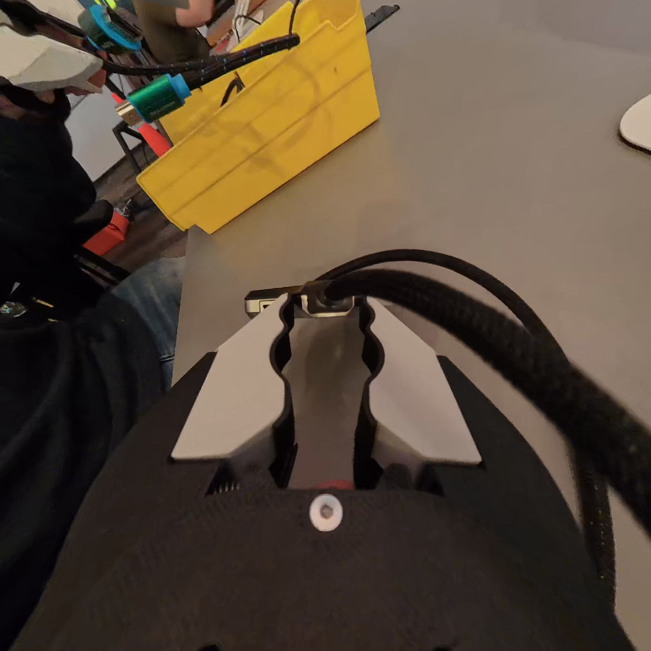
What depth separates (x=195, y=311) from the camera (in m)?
0.31

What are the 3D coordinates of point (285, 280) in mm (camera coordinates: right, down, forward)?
(-39, -45, 269)

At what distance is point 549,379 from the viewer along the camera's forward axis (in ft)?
0.14

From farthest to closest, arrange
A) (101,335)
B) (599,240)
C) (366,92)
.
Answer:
(101,335) → (366,92) → (599,240)

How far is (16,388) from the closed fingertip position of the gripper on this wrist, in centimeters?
31.3

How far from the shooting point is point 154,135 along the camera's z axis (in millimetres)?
2818

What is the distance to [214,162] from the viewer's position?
1.012ft

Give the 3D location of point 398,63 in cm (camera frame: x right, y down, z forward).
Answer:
(10.0, -35.7, 37.2)

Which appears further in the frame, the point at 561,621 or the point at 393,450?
the point at 393,450

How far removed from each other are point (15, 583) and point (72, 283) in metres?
0.42

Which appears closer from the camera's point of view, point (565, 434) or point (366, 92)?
point (565, 434)

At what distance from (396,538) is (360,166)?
0.33 meters

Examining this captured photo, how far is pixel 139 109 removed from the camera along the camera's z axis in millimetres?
157

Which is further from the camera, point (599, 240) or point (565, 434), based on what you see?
point (599, 240)

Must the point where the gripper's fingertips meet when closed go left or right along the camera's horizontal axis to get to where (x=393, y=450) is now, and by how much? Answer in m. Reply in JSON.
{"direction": "right", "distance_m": 0.016}

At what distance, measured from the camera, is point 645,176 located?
165mm

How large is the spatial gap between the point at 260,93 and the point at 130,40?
170mm

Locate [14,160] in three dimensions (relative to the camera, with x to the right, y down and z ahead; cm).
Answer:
(-34.3, -18.2, 30.1)

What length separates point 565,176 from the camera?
18.8 centimetres

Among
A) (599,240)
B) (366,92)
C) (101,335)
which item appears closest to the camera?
(599,240)

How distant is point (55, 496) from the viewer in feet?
0.76

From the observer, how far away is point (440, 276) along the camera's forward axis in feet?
0.64

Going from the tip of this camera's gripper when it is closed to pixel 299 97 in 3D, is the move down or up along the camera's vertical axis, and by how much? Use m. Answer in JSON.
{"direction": "up", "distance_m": 0.221}

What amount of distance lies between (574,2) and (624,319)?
35.0cm

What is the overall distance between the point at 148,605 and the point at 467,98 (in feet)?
1.29

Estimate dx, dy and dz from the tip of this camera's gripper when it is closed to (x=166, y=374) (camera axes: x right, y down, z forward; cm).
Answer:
(-19.0, 7.4, 17.3)

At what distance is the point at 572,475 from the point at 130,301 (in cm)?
49.8
